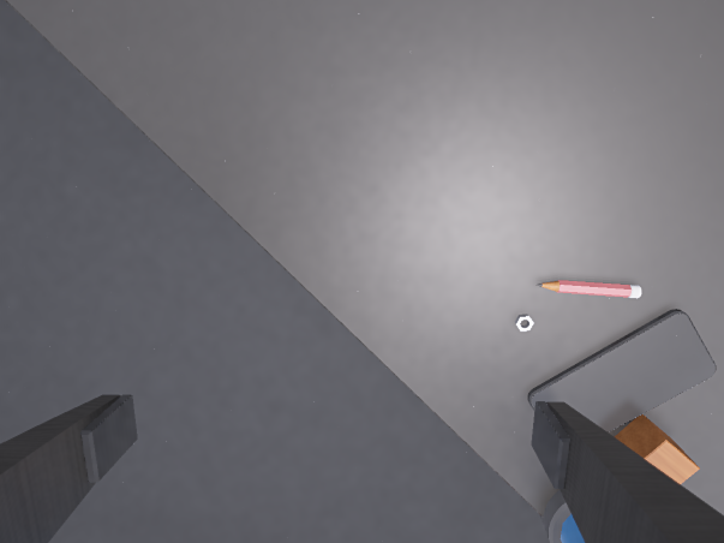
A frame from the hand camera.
How much should the hand move in the plane at right angles to the fingers to point right at the block? Use a full sentence.
=> The alignment correction needed for the block in the tool frame is 241 mm right and 177 mm down.
How much should the hand move in the plane at right angles to the fingers to point right at the spot at (417, 188)? Use a full sentence.
=> The alignment correction needed for the spot at (417, 188) in the tool frame is 38 mm right and 37 mm up.
How much should the hand move in the plane at right angles to the fingers to point right at the spot at (103, 28)? Use a full sentence.
=> The alignment correction needed for the spot at (103, 28) in the tool frame is 204 mm left and 158 mm up.
how far the nut from gripper fingers
Use a full sentence.
=> The gap from the gripper tips to the nut is around 333 mm.
Tell me how much farther the gripper must advance to line up with the pencil. Use a full sentence.
=> For the fingertips to be even with the pencil, the arm must advance 284 mm.
